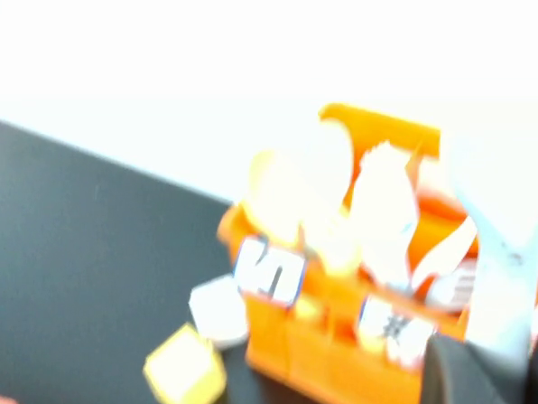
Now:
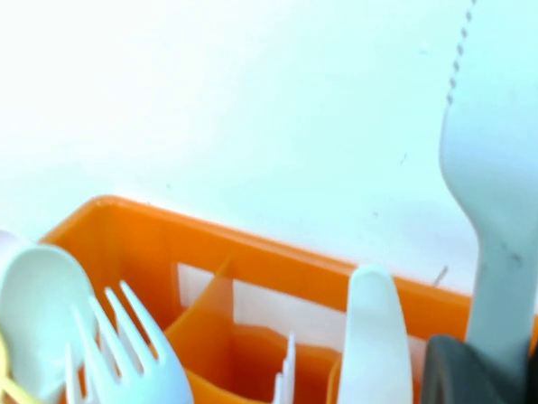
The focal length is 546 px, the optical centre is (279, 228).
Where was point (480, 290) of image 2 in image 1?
moved
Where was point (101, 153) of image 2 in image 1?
[319, 82]
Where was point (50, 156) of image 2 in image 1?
[279, 85]
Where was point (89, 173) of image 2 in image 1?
[308, 97]
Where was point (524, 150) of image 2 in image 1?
out of view
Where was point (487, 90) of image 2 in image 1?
out of view
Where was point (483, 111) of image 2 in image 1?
out of view
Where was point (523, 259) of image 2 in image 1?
moved
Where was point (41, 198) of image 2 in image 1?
[268, 116]
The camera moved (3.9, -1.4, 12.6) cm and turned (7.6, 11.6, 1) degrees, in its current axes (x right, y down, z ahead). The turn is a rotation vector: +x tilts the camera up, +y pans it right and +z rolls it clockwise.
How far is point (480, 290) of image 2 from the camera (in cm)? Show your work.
In image 1: it moved, so can't triangulate
Depth ≈ 11.5 cm
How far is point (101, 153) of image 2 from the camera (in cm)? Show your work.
In image 1: (319, 82)
Lens distortion: small
Corrected for the turn = (319, 82) rotated by (-7.6, -11.6, -1) degrees = (206, 157)
Shift in x = 206 - 101 = 105 px
Pixels from centre = 206 - 279 = -73 px
Depth = (focal length * move right - pixels from centre * move ahead) / shift = (546 * 3.9 - (-73) * 12.6) / 105 = (2129.4 - (-919.8)) / 105 = 3049.2 / 105 = 29.0 cm
